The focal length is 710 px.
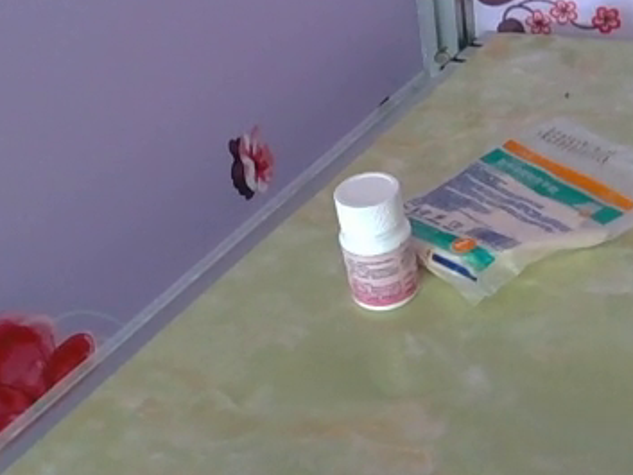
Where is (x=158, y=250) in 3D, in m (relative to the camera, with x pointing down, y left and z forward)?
(0.007, 0.087, 0.393)

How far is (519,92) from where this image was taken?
42.2cm

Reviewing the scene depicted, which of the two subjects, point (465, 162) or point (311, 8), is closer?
point (465, 162)

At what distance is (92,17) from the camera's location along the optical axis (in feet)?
1.076

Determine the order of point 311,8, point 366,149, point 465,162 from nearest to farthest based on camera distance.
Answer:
point 465,162 → point 366,149 → point 311,8

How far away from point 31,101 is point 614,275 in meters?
0.260

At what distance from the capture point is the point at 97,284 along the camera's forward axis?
0.366 m

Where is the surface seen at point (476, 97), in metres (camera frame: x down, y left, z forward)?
(-0.086, -0.098, 0.428)

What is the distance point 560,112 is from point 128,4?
0.790 ft

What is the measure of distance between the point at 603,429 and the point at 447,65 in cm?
34.6

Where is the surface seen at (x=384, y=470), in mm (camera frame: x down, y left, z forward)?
(74, -22, 228)

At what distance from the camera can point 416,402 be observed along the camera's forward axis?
247 millimetres

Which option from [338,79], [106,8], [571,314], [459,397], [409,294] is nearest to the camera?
[459,397]

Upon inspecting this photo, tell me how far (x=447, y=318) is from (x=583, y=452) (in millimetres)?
76

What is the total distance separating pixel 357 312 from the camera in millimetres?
291

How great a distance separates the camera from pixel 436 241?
29.1 centimetres

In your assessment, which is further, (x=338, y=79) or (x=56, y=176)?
(x=338, y=79)

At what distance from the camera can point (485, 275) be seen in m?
0.272

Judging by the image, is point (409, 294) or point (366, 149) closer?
point (409, 294)

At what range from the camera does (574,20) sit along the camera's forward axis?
51.1cm

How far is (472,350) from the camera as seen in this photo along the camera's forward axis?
261mm

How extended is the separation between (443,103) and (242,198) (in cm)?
13.7

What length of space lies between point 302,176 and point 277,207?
0.131 feet
